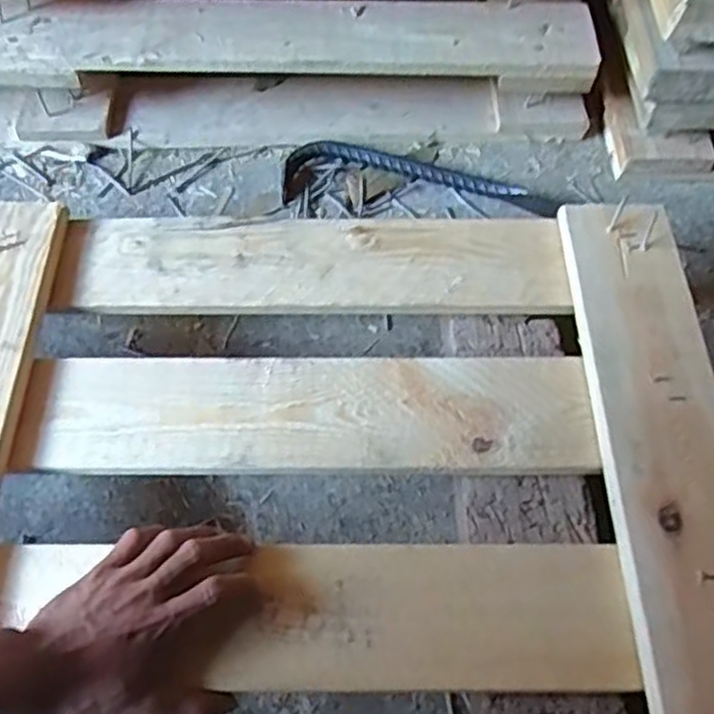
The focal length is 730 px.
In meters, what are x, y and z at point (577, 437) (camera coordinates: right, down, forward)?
(0.172, 0.062, 0.568)

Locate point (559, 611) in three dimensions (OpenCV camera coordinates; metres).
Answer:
(0.139, 0.175, 0.502)

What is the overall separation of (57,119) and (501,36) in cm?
51.2

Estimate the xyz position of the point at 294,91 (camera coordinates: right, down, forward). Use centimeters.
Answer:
(-7.6, -32.2, 88.6)

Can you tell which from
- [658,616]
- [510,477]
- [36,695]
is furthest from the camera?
[510,477]

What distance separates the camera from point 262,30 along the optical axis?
796 millimetres

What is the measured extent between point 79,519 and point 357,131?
0.530 m

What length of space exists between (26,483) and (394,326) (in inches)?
14.44

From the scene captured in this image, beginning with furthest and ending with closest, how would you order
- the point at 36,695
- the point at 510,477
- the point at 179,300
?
the point at 179,300, the point at 510,477, the point at 36,695

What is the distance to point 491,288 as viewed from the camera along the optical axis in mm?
643

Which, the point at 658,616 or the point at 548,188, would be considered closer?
the point at 658,616

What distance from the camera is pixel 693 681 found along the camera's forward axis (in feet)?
1.525

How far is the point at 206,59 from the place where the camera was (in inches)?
30.90

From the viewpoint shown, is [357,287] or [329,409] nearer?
[329,409]

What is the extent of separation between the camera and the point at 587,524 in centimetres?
55.3

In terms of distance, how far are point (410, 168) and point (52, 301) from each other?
409 mm

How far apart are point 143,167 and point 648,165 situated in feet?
1.907

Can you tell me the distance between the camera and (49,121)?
84.7cm

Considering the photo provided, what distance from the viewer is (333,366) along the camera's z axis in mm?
598

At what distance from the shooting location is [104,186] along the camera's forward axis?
0.830 meters

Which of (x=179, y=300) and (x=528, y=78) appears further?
(x=528, y=78)

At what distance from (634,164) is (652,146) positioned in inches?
1.01

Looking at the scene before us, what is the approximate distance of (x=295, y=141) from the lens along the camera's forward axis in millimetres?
866
